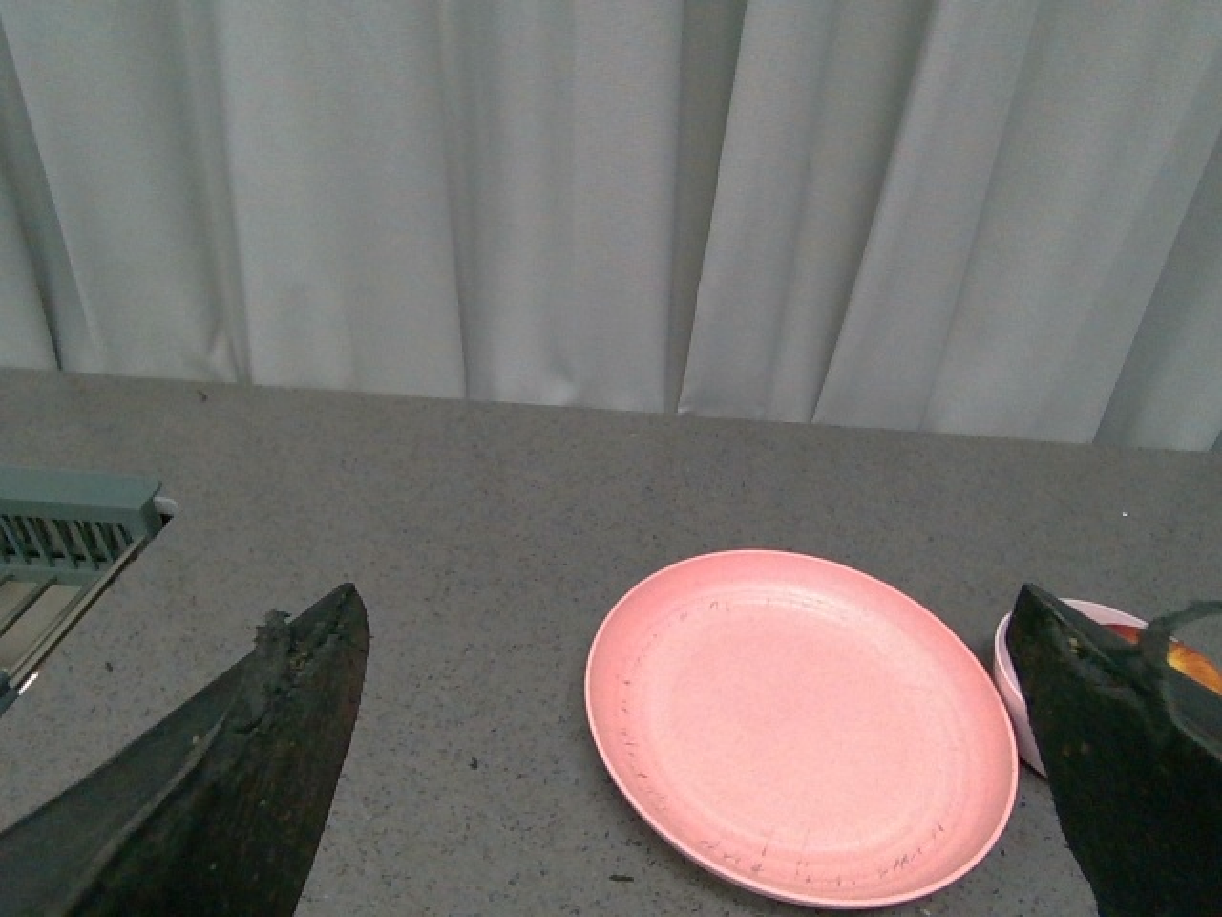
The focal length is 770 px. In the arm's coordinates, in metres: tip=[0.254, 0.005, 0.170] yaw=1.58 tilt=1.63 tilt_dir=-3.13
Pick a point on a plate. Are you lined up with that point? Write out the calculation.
Plate: at (802, 723)
Spot straight below the gripper: below the picture
Error right in the picture ≈ 0.103 m
Error up in the picture ≈ 0.229 m
Picture right, in the arm's axes = (cos(yaw), sin(yaw)) = (cos(1.58), sin(1.58)) = (-0.009, 1.000)
Picture up, in the arm's axes = (-sin(yaw), cos(yaw)) = (-1.000, -0.009)
Move = error right × picture right + error up × picture up = 0.103 × (-0.009, 1.000) + 0.229 × (-1.000, -0.009) = (-0.230, 0.101) m
Target = tip + move = (0.254, 0.005) + (-0.230, 0.101) = (0.024, 0.106) m
Length of the move = √((-0.230)² + 0.101²) = 0.251 m
Lined up (within 0.02 m)? 0.251 ≥ 0.02, so no
